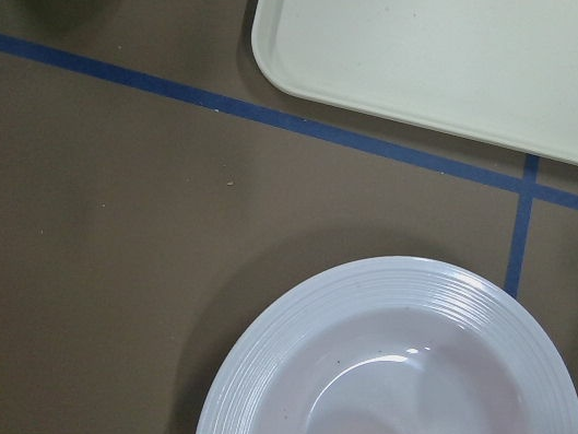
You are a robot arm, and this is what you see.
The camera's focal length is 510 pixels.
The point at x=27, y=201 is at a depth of 293 mm.
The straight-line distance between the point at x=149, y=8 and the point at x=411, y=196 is 199 mm.
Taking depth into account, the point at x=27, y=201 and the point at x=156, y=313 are 97 mm apart.
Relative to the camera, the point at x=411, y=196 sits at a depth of 322 mm.
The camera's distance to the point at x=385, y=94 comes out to 321 mm.
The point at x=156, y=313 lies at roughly 297 mm from the camera.
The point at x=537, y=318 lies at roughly 327 mm from the camera.
